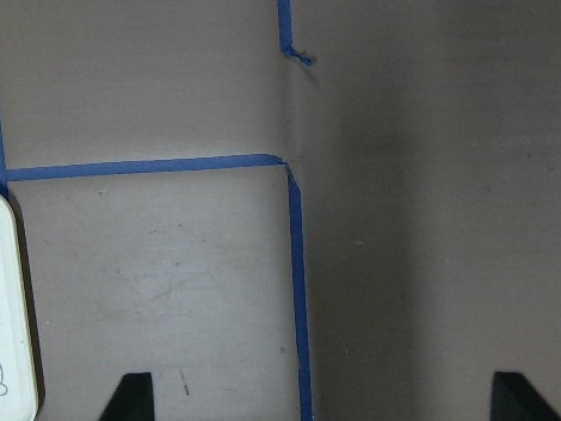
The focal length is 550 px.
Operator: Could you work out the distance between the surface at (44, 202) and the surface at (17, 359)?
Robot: around 0.138 m
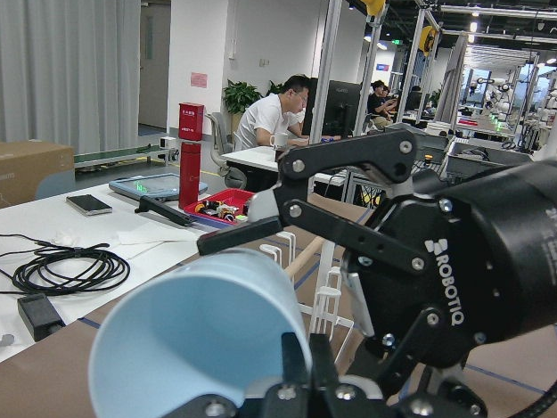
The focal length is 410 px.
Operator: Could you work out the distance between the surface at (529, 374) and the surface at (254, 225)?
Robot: around 0.670 m
